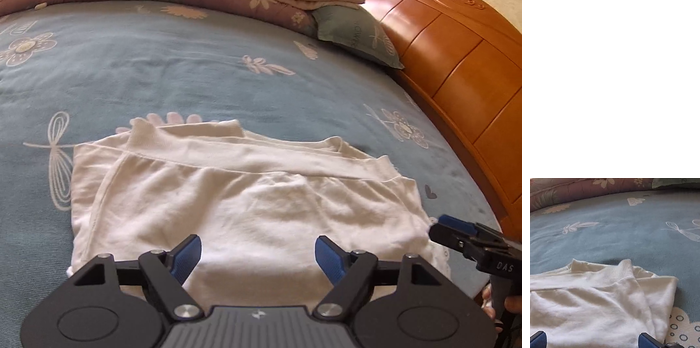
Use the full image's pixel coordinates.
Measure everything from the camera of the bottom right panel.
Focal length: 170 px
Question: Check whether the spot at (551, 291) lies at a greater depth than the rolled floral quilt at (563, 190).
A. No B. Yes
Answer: A

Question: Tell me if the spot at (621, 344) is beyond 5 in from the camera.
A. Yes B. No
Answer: A

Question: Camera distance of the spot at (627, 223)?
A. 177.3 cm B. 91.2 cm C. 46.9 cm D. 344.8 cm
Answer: C

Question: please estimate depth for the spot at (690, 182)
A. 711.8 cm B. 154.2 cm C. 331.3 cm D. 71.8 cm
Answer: D

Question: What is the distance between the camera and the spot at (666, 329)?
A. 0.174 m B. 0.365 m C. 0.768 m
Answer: A

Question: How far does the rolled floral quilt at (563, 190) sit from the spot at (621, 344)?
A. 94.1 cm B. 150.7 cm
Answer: A

